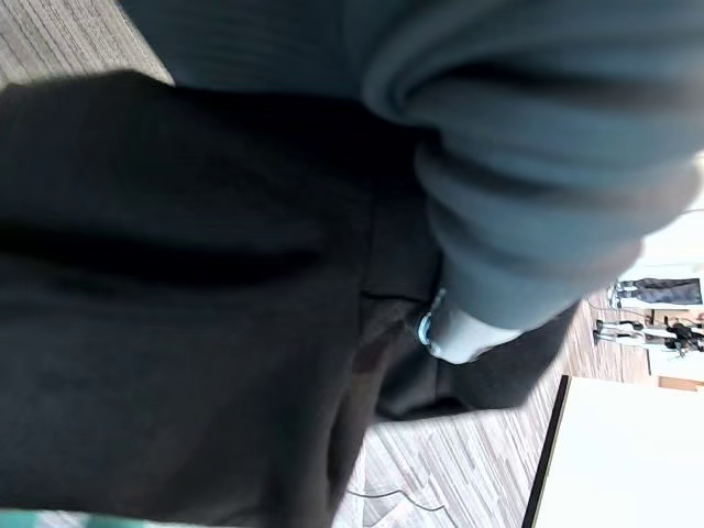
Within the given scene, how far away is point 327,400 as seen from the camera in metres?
0.095

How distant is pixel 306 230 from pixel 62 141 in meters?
0.056

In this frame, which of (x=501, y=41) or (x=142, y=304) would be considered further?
(x=142, y=304)

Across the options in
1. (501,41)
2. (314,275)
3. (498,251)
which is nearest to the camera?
(501,41)

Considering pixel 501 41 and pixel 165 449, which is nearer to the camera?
pixel 501 41

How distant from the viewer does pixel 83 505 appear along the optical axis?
8.5 cm

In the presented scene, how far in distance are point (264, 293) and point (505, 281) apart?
5.8cm

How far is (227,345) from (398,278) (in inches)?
2.01

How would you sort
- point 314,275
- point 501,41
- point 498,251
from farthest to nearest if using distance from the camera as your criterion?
point 314,275
point 498,251
point 501,41

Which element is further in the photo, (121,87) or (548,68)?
(121,87)

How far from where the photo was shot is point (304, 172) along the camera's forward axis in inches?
3.44

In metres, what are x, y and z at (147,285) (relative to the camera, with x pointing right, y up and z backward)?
(-0.052, -0.003, -0.082)

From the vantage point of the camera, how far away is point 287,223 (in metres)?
0.088

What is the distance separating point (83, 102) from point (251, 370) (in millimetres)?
73

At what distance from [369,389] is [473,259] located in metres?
0.062

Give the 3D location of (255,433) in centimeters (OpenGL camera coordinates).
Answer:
(-3.0, -4.6, -9.6)

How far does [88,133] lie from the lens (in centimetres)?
7.3

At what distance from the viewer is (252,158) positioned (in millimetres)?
84

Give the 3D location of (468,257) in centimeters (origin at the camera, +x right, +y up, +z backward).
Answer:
(2.3, 0.4, -7.0)

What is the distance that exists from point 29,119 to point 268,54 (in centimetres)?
5.3

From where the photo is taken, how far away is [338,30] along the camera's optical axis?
2.64 inches

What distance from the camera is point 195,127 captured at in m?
0.076

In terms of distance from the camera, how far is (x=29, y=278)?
0.071 meters
